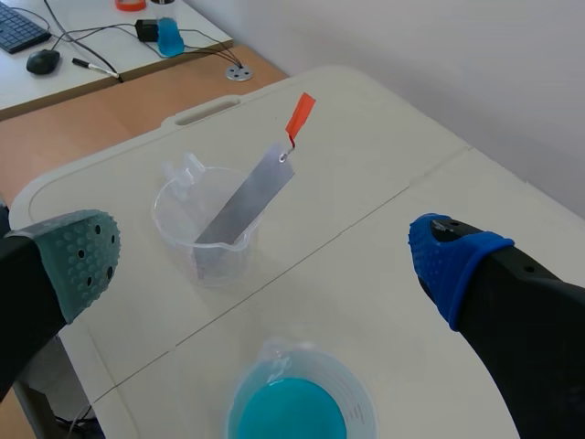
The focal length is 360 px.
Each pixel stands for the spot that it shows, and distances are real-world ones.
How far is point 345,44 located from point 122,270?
2.102 ft

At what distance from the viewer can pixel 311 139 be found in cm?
49.6

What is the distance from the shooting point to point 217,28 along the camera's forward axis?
107.1cm

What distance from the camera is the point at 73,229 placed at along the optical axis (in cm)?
8.9

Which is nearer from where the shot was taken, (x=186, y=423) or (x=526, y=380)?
(x=526, y=380)

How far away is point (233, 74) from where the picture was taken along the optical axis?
3.129ft

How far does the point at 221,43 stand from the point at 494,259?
1.120 m

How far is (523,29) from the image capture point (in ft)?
1.624

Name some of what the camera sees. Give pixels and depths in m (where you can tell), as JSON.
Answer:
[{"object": "plate", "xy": [242, 201], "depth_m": 0.322}, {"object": "blue beaker", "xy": [297, 402]}]

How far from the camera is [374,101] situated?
56.1 cm

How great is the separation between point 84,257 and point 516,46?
0.618m

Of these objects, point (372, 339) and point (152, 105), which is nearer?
point (372, 339)

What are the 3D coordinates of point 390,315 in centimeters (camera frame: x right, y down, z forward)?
(9.1, 9.7, 35.1)

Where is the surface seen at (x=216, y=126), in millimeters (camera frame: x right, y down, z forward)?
(-113, -126, 495)

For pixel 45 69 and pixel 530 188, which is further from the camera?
pixel 45 69

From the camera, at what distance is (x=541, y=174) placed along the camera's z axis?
0.573 metres

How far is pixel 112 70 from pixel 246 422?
926mm

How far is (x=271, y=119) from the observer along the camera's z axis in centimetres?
51.5
